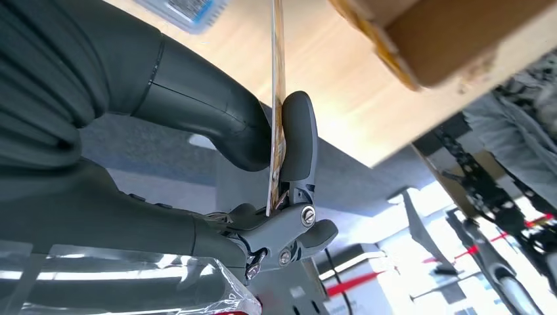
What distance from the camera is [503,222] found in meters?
1.429

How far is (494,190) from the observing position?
5.087 feet

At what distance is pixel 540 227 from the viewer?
1448 millimetres

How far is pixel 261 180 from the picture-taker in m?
1.237

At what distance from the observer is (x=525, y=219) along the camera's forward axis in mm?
1408

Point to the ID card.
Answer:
(276, 99)

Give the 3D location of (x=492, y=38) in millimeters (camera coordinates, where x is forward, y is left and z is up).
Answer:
(158, -121, 69)

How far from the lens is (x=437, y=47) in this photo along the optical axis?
0.577ft

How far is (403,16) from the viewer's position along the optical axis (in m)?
0.194

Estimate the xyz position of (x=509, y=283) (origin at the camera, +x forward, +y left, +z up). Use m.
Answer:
(1.434, -1.184, -0.629)

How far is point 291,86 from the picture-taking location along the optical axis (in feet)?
1.102
